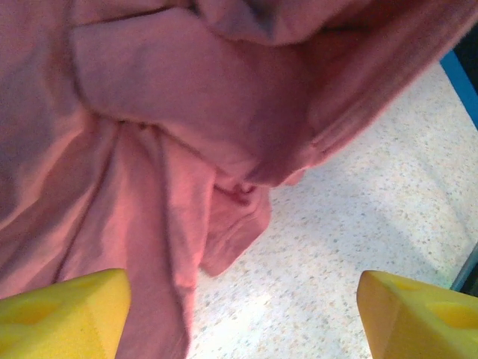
**Is the pink cloth seen at (154, 116) on the gripper's right or left side?**
left

**Would moving the gripper 22 cm in its pointing direction leave it still before the pink cloth seen at (154, 116)? (Y/N)**
N

